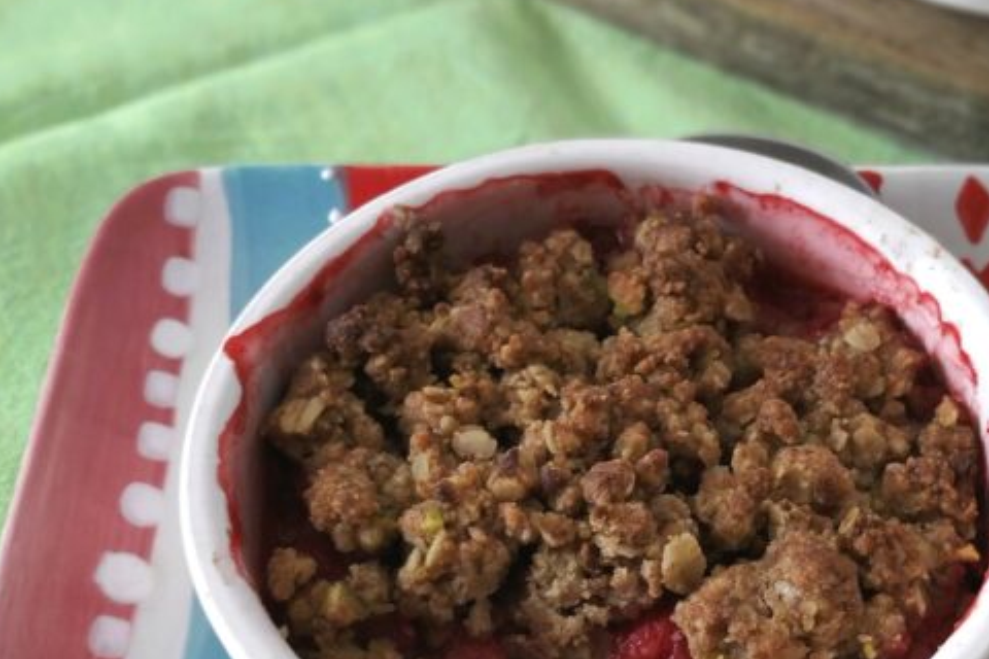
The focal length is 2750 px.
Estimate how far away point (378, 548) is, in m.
0.40
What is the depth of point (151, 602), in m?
0.41
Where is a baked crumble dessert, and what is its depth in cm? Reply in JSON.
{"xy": [619, 499], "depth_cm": 39.9}
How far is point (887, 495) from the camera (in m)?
0.41
